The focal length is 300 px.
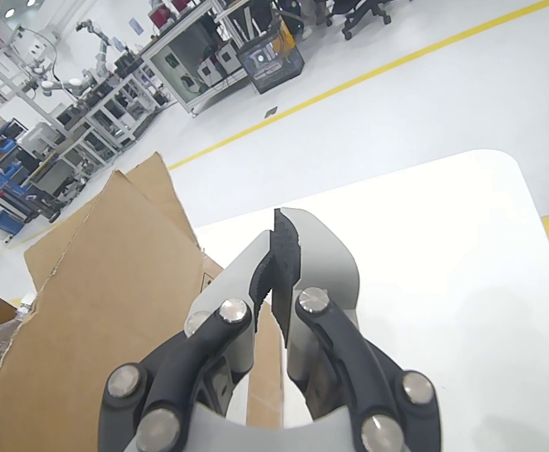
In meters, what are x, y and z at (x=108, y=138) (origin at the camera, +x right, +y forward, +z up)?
(-2.445, 4.343, 1.285)

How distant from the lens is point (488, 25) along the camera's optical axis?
1.610 metres

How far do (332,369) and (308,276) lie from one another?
3.2 cm

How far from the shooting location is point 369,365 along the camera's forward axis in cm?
7.0

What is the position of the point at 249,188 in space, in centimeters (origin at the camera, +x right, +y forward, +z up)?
(-17.6, 193.6, 24.1)

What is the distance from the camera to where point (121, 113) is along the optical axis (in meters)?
4.335

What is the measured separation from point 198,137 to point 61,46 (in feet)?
13.022

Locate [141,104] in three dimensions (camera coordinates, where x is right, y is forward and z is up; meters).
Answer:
(-2.023, 4.481, 1.829)

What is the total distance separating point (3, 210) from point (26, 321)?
5.838 m

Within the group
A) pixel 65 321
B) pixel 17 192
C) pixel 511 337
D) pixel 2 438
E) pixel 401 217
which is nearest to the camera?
pixel 2 438

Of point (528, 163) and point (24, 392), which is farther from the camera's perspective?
point (528, 163)

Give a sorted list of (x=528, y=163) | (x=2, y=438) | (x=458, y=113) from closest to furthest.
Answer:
(x=2, y=438), (x=528, y=163), (x=458, y=113)

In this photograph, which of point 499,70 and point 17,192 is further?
point 17,192

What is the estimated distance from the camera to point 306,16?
292.3 centimetres

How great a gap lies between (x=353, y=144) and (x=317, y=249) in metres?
1.639

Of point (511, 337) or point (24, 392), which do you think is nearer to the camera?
point (24, 392)

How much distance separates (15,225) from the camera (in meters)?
4.584

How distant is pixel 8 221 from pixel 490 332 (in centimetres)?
605.7

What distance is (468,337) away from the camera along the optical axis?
0.267 meters

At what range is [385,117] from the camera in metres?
1.615

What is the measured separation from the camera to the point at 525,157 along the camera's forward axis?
102.6 centimetres

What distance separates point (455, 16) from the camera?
1856 mm

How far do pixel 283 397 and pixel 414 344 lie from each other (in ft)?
0.508
